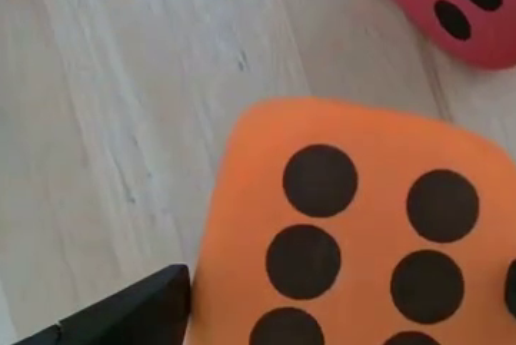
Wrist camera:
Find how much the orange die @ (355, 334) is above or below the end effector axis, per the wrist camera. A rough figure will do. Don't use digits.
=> Down: seven millimetres.
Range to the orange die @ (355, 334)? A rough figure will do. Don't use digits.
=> One hundred millimetres.
